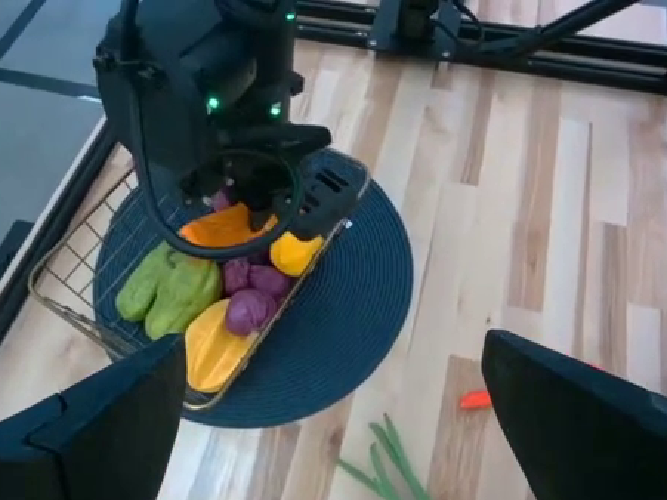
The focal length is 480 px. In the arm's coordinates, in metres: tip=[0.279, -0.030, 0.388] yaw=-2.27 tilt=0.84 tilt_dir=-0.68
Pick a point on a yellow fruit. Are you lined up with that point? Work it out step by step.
Yellow fruit: at (296, 253)
Where the gripper would land if lowered vertically: (314, 488)
Offset right in the picture ≈ -0.013 m
Offset up in the picture ≈ 0.208 m
Picture right, in the arm's axes = (cos(yaw), sin(yaw)) = (cos(-2.27), sin(-2.27)) = (-0.644, -0.765)
Picture up, in the arm's axes = (-sin(yaw), cos(yaw)) = (0.765, -0.644)
Move = offset right × picture right + offset up × picture up = -0.013 × (-0.644, -0.765) + 0.208 × (0.765, -0.644) = (0.167, -0.124) m
New position = tip + move = (0.279, -0.030) + (0.167, -0.124) = (0.446, -0.154) m
Distance to move = √(0.167² + (-0.124)²) = 0.208 m
Lined up (within 0.02 m)? 0.208 ≥ 0.02, so no
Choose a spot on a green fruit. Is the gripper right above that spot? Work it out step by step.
Green fruit: at (139, 290)
Where the gripper would land if lowered vertically: (314, 488)
Offset right in the picture ≈ -0.185 m
Offset up in the picture ≈ 0.195 m
Picture right, in the arm's axes = (cos(yaw), sin(yaw)) = (cos(-2.27), sin(-2.27)) = (-0.644, -0.765)
Picture up, in the arm's axes = (-sin(yaw), cos(yaw)) = (0.765, -0.644)
Move = offset right × picture right + offset up × picture up = -0.185 × (-0.644, -0.765) + 0.195 × (0.765, -0.644) = (0.268, 0.016) m
New position = tip + move = (0.279, -0.030) + (0.268, 0.016) = (0.547, -0.014) m
Distance to move = √(0.268² + 0.016²) = 0.268 m
Lined up (within 0.02 m)? 0.268 ≥ 0.02, so no
